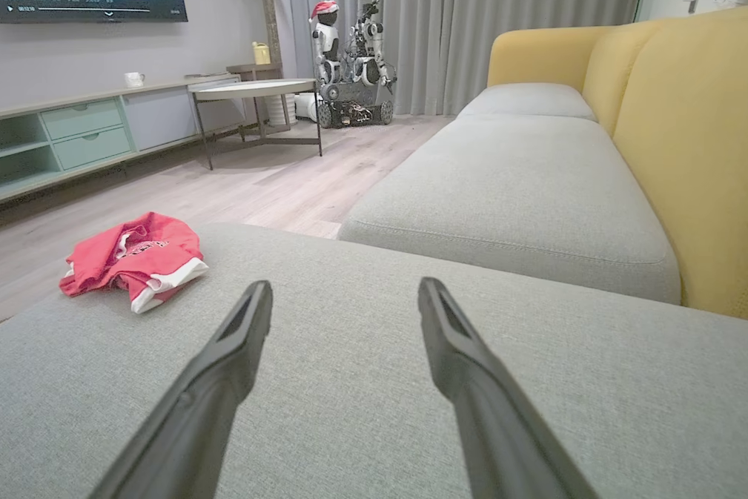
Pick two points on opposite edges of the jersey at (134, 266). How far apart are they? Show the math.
True size: about 17.7 cm
Edges: (70, 296), (198, 237)
Size in pixels = sqrt((198 - 70)^2 + (296 - 237)^2) = 141 px
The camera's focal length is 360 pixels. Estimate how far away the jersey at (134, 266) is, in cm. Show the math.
Depth = focal length * true size / size in pixels = 360 * 17.7 / 141 = 45.2 cm
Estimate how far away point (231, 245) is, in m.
0.552
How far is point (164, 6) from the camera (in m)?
2.430
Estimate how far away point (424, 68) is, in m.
3.512
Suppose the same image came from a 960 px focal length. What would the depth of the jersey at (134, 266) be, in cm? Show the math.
Depth = focal length * true size / size in pixels = 960 * 17.7 / 141 = 120.5 cm
